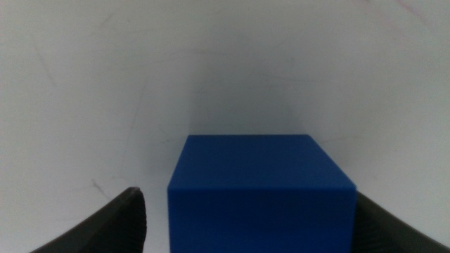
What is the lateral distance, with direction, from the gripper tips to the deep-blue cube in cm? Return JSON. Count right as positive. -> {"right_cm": 0.5}
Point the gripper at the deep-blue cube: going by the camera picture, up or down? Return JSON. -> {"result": "up"}
